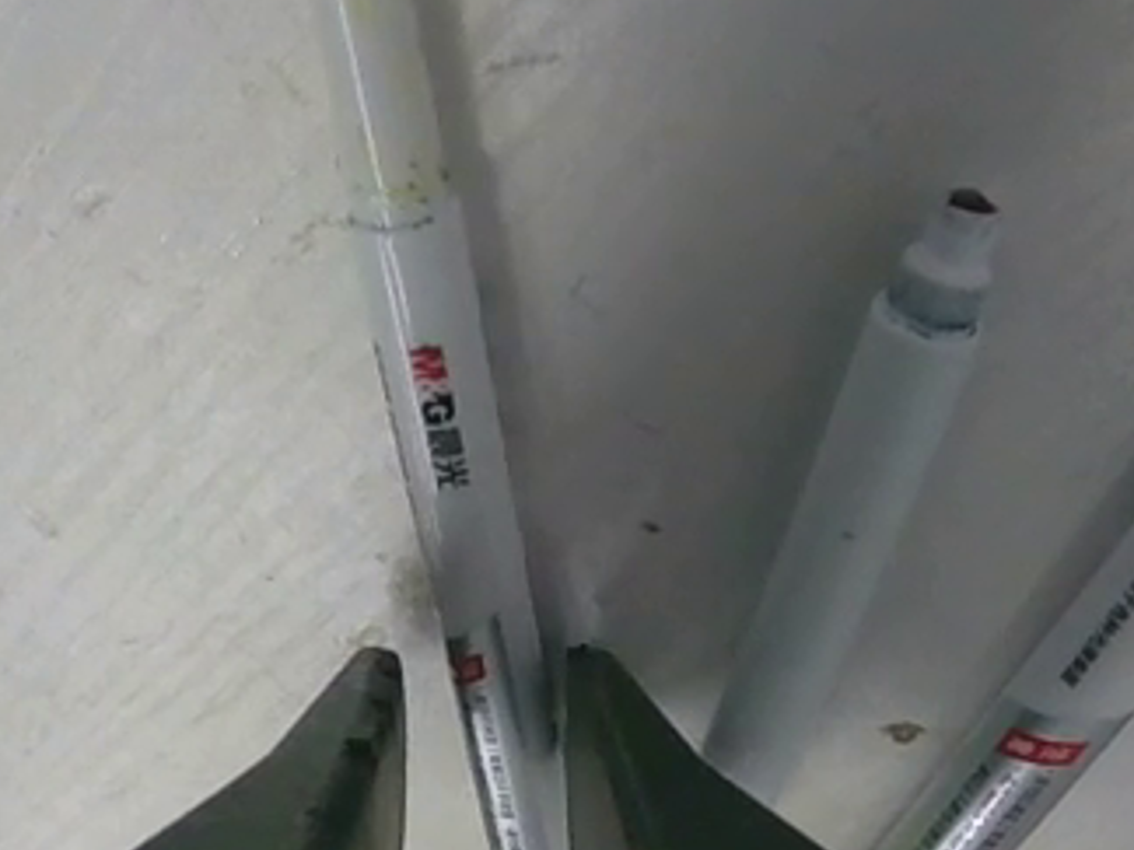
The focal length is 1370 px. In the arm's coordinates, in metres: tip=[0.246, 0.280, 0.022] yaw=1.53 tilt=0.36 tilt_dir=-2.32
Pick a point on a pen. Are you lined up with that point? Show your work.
Pen: at (414, 260)
Going straight down, the gripper lands at: (489, 674)
Offset right in the image ≈ -0.006 m
Offset up in the image ≈ 0.050 m
Image right, in the arm's axes = (cos(yaw), sin(yaw)) = (cos(1.53), sin(1.53)) = (0.041, 0.999)
Image up, in the arm's axes = (-sin(yaw), cos(yaw)) = (-0.999, 0.041)
Move = offset right × image right + offset up × image up = -0.006 × (0.041, 0.999) + 0.050 × (-0.999, 0.041) = (-0.050, -0.004) m
Target = tip + move = (0.246, 0.280) + (-0.050, -0.004) = (0.196, 0.276) m
Distance to move = √((-0.050)² + (-0.004)²) = 0.050 m
Lined up (within 0.02 m)? 0.050 ≥ 0.02, so no
